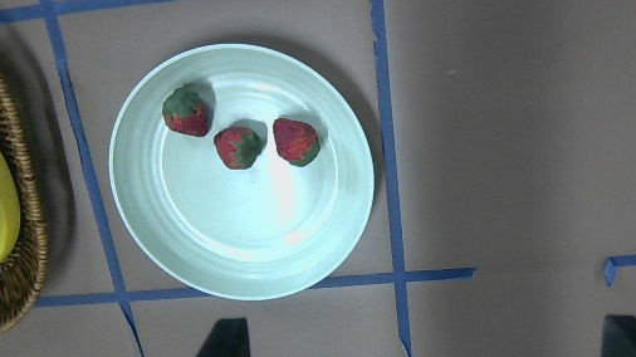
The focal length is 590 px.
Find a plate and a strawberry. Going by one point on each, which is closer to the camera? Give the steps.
Plate: at (259, 233), depth ≈ 46.7 cm
Strawberry: at (294, 136), depth ≈ 41.7 cm
Depths: 41.7 < 46.7
Closer to the camera: strawberry
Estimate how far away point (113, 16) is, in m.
0.424
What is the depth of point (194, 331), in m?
0.509
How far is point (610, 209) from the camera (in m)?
0.458
